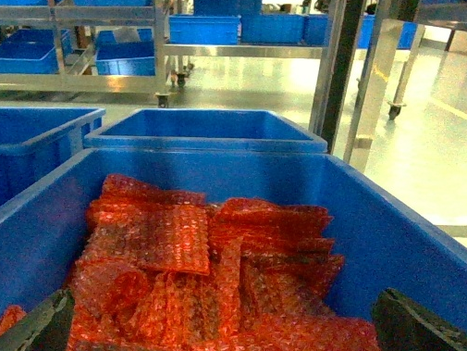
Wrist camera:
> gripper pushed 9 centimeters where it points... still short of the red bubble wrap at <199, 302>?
Yes
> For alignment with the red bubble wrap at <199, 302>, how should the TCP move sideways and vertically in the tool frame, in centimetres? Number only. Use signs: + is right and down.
[-0.1, +16.6]
